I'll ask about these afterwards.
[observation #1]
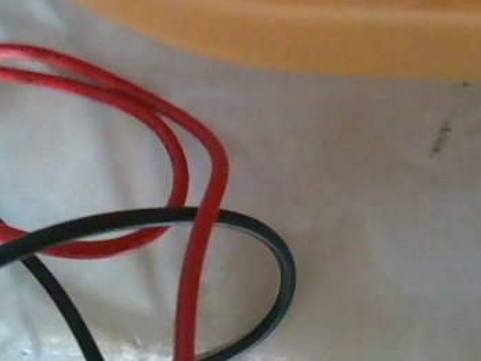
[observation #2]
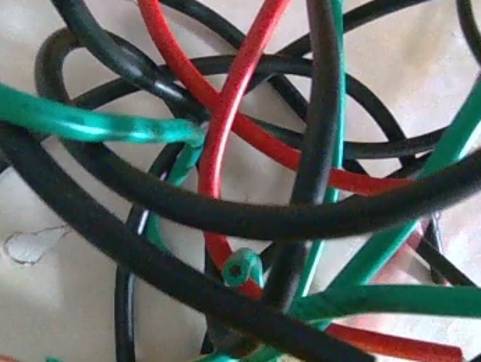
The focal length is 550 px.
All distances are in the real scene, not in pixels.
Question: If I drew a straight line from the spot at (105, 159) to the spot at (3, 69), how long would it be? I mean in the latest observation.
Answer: about 4.5cm

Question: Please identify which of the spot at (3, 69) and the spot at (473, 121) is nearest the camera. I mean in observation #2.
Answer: the spot at (473, 121)

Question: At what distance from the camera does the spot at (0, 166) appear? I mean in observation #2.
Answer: about 8.9cm

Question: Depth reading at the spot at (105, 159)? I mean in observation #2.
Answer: about 6.1cm

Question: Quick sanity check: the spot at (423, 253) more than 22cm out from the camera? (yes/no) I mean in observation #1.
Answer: no

